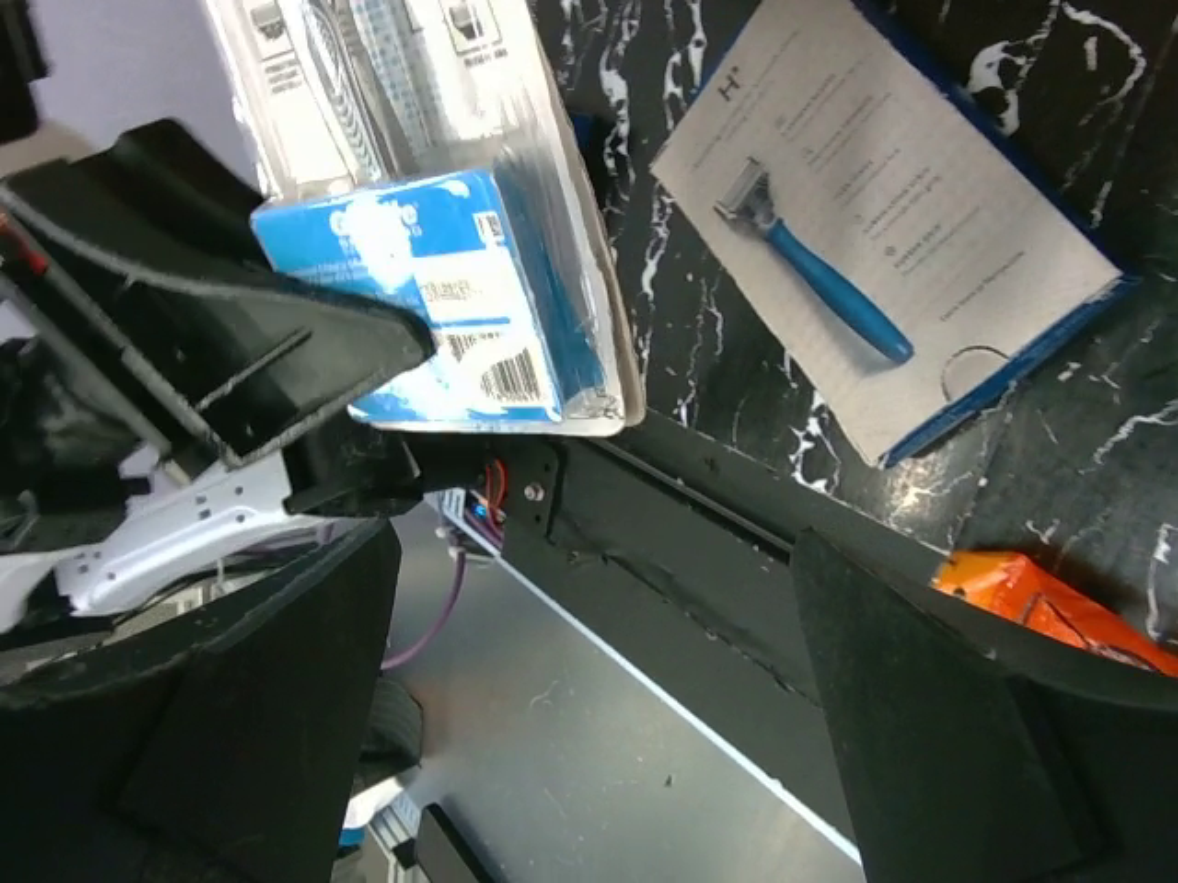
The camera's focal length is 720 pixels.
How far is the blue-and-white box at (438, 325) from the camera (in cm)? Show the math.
Actual size ≈ 7.0 cm
Edges: (377, 187), (485, 429)
Apparent size = √((485 − 377)² + (429 − 187)²) = 265 px
Depth = focal length × actual size ÷ apparent size = 720 × 7.0 ÷ 265 = 19.0 cm
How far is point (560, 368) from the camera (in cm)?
18.8
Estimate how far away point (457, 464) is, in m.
0.524
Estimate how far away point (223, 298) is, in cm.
20.5
